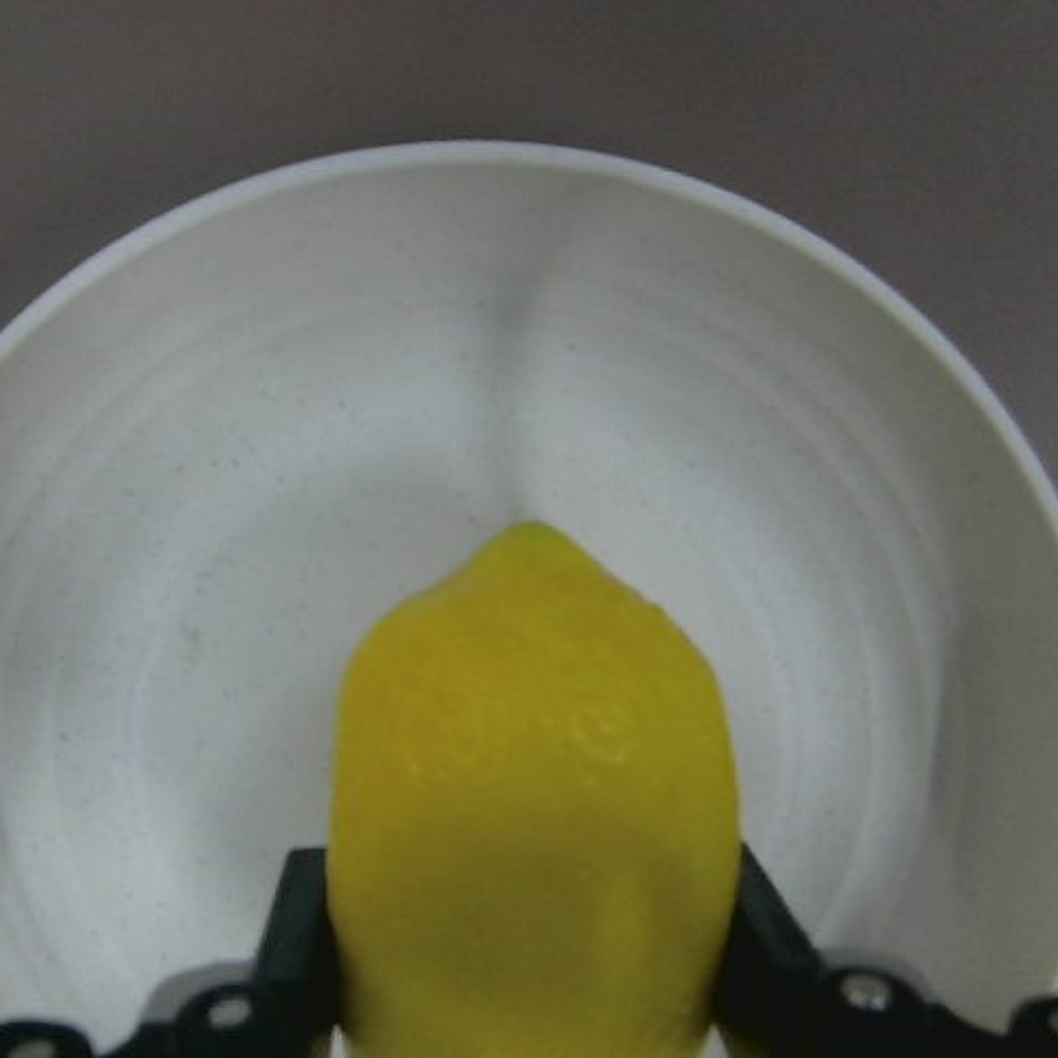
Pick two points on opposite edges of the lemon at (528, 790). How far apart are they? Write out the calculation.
True size: about 5.1 cm
Edge pixels: (333, 790), (735, 790)
Size in the image = 735 - 333 = 402 px
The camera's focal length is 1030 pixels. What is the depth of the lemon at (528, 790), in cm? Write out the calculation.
Distance = focal length * true size / size in the image = 1030 * 5.1 / 402 = 13.1 cm
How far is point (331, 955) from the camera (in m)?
0.135
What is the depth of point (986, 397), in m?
0.147
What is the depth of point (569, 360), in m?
0.167
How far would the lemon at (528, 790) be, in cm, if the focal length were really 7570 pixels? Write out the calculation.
Distance = focal length * true size / size in the image = 7570 * 5.1 / 402 = 96.0 cm
